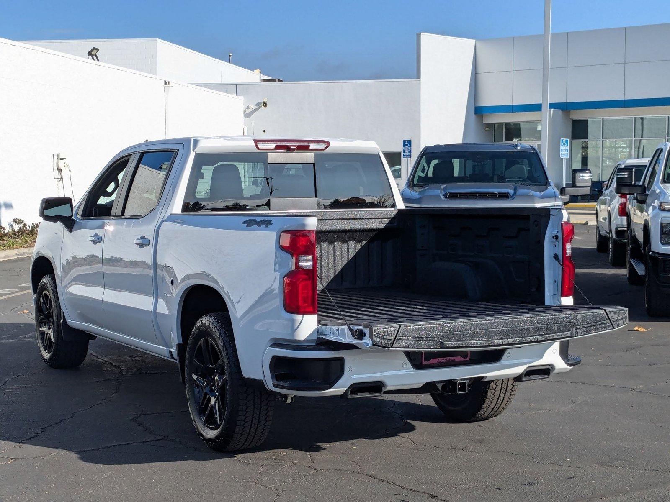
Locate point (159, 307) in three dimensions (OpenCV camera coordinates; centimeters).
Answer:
(-122, 39, 591)

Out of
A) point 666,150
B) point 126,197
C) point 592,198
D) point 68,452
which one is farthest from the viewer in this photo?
point 592,198

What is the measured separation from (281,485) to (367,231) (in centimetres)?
216

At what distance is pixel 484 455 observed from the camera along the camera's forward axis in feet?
17.3

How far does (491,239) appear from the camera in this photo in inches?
229

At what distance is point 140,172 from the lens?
6.59m

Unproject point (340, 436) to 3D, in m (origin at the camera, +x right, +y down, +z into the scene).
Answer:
(0.04, 1.24, 5.71)

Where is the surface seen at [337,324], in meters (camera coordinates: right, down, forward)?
(0.01, 0.40, 4.59)

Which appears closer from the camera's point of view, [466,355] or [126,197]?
[466,355]

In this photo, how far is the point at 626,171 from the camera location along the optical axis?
51.9 feet

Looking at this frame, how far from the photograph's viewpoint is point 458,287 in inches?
237

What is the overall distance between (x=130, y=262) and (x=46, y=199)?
149cm

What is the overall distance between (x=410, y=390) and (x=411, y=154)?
3599 cm

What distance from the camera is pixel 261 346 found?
4.77 metres

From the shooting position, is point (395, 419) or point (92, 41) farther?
point (92, 41)

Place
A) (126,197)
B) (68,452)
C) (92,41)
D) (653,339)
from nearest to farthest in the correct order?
(68,452), (126,197), (653,339), (92,41)

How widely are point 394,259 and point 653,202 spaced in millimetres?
5342

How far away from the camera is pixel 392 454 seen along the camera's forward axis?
530 cm

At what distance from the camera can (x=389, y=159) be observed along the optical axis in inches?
1629

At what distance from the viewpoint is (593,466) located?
5.04 meters

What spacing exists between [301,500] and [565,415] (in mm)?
2537

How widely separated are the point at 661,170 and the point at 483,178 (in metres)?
2.68

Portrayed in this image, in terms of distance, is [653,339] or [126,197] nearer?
[126,197]
